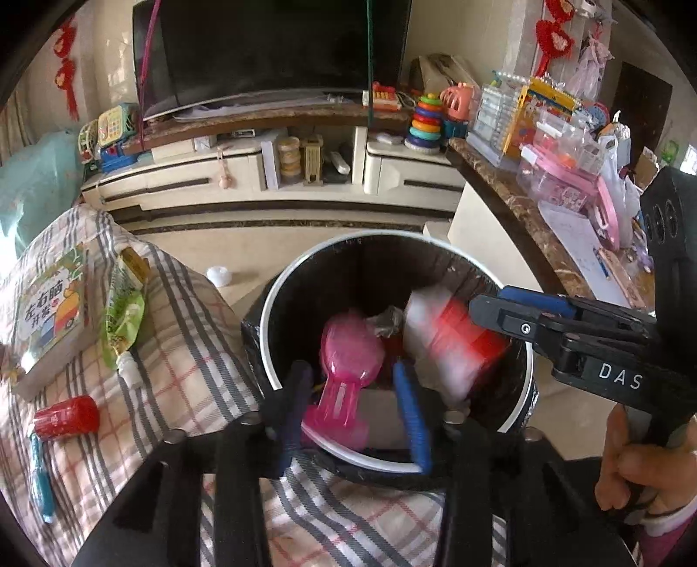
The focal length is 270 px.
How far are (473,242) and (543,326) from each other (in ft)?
2.217

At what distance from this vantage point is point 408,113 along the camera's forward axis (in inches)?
31.97

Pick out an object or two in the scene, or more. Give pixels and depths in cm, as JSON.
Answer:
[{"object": "bin", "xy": [279, 305], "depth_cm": 18.3}, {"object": "checked bed", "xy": [183, 332], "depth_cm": 17.7}]

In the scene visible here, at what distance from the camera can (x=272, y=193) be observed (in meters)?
0.987

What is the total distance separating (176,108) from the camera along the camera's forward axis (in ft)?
2.553

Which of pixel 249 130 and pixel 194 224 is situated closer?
pixel 249 130

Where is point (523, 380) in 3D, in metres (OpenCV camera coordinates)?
(0.117, 0.056, 0.150)

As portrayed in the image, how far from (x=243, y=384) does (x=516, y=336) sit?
0.536ft

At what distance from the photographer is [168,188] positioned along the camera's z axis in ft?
2.923

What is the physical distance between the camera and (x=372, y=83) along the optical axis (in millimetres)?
711

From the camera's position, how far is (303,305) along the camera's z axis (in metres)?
0.213

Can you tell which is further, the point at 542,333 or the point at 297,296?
the point at 297,296

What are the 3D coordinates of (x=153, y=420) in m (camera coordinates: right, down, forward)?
(-0.141, 0.085, 0.135)

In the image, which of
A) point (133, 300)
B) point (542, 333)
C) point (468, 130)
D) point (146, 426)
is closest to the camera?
point (542, 333)

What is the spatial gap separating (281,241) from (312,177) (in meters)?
0.305

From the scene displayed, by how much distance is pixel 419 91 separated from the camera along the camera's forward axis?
0.852 metres

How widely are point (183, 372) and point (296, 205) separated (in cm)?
99.9

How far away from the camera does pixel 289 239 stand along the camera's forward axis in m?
0.976
